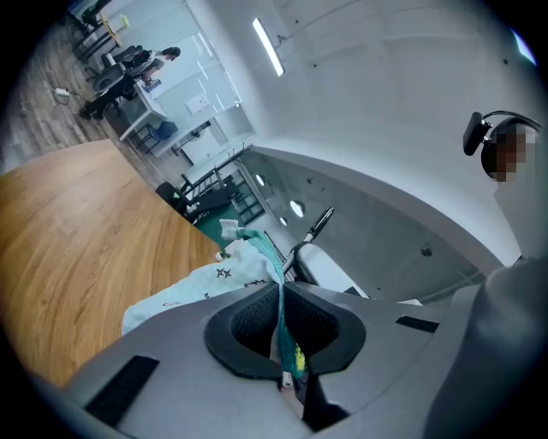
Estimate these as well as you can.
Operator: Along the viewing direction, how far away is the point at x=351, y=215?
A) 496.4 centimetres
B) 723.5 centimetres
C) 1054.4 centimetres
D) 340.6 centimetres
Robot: D
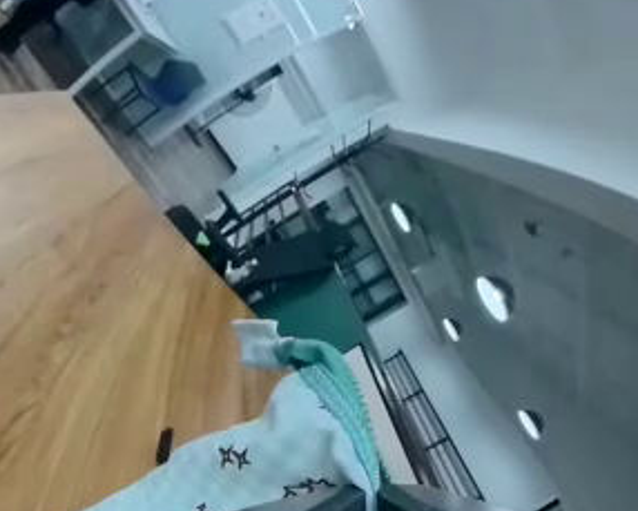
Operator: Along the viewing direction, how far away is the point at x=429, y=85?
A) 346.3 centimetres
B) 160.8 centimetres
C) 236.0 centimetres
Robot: A
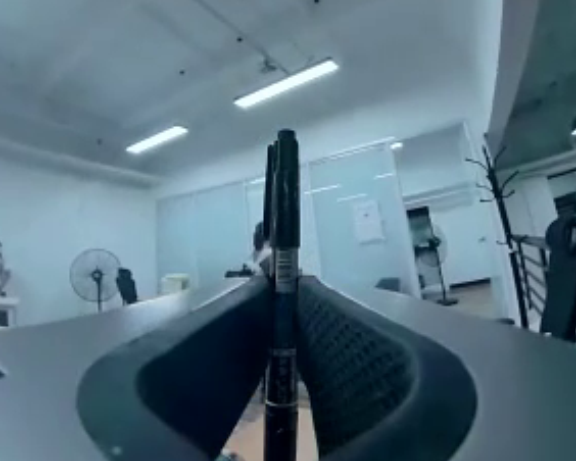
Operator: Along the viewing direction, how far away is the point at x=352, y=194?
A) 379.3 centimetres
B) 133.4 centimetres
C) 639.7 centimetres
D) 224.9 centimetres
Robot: A
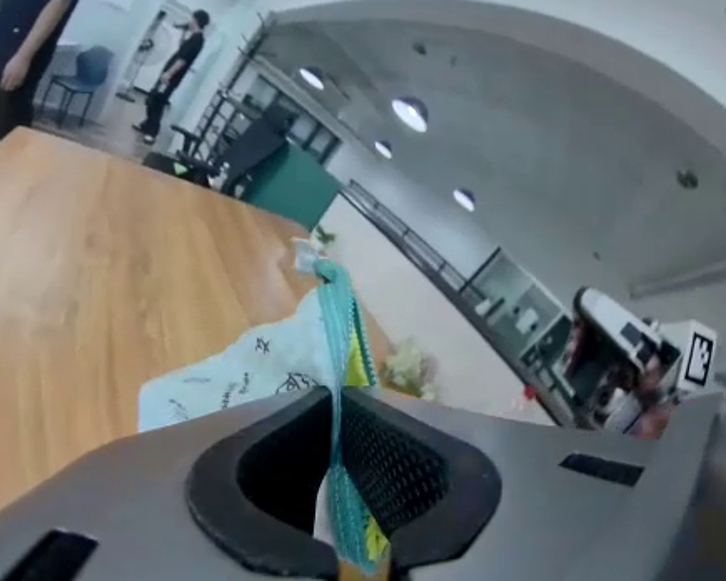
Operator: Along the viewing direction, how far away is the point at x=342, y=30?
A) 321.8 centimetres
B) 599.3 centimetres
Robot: A
